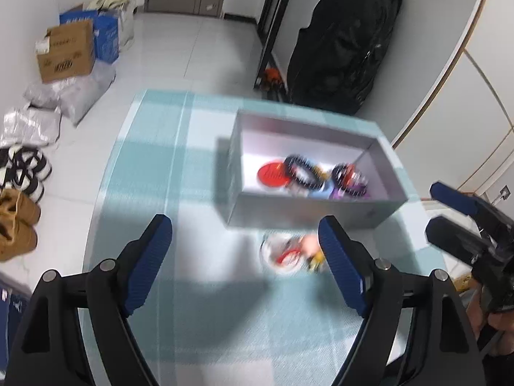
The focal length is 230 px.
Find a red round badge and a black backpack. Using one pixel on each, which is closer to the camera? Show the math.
Red round badge: pixel (272, 174), depth ≈ 24.2 cm
Black backpack: pixel (338, 53), depth ≈ 43.8 cm
Depths: 24.2 < 43.8
Closer to the camera: red round badge
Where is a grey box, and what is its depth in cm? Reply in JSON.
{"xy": [259, 139], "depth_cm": 24.7}
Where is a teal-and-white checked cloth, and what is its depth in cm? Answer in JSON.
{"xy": [219, 321], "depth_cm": 14.2}
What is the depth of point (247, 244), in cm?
19.3
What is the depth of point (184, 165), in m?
0.235
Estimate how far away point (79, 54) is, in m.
0.683
